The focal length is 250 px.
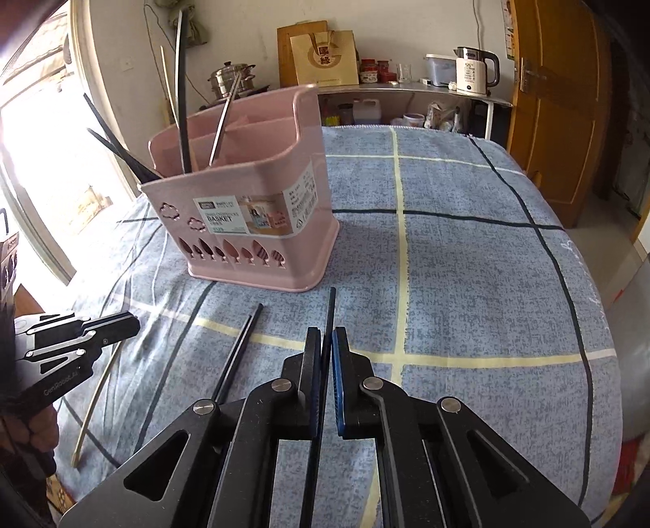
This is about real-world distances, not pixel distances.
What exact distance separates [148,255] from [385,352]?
0.994 ft

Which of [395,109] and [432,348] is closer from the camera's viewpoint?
[432,348]

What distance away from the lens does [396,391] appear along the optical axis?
7.3 cm

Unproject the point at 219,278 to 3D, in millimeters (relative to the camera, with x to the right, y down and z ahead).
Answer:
(-96, 6, 218)

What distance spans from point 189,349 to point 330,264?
5.40 inches

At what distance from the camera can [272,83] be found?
3.958 ft

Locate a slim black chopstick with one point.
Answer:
(330, 313)

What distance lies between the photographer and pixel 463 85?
2.357ft

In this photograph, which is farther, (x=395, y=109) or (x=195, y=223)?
(x=395, y=109)

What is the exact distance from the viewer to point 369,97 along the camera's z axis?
1147 mm

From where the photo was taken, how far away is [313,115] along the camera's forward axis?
0.149m

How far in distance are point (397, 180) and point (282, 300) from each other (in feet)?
0.677

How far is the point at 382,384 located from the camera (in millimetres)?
77

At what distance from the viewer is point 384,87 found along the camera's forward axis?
83.9 cm

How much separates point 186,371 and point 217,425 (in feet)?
0.408

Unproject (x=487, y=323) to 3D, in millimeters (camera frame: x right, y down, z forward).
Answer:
(116, 36, 148)

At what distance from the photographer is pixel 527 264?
0.561 feet

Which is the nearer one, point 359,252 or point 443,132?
point 359,252
